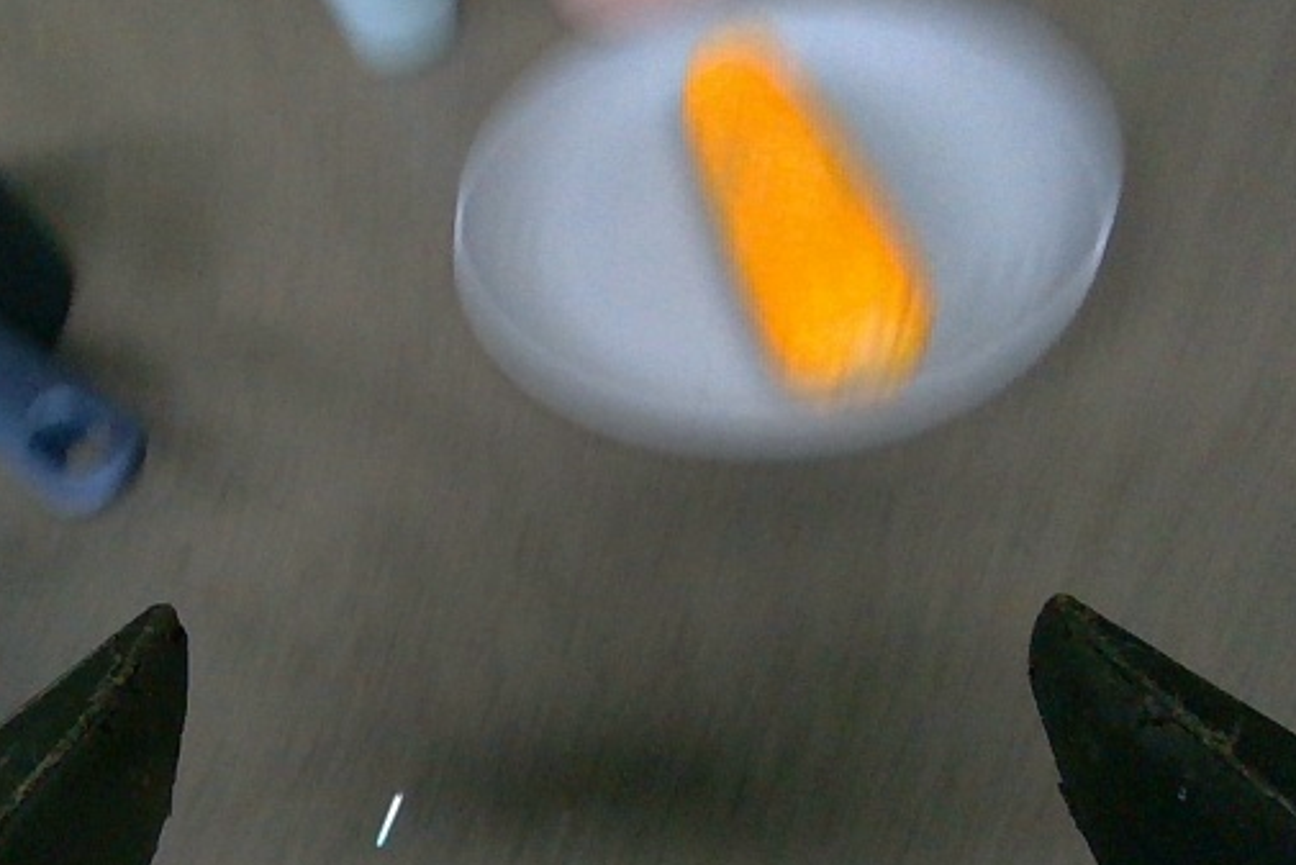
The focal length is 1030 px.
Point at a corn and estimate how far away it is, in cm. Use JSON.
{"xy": [804, 222], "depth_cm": 31.4}
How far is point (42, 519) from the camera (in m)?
0.368
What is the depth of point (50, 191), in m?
0.501
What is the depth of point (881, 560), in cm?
28.9
